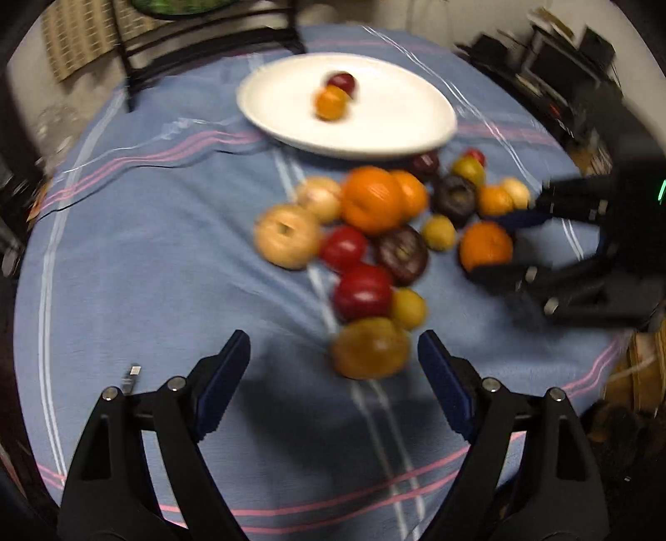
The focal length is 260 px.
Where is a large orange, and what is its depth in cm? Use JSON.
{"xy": [373, 198], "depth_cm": 15.9}
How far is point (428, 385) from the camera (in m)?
0.145
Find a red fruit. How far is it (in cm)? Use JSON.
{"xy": [343, 249], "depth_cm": 16.3}
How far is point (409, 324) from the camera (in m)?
0.155
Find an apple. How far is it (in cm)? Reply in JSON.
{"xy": [287, 232], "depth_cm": 16.4}
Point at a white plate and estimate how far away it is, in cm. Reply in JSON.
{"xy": [398, 115], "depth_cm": 27.1}
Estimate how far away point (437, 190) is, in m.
0.199
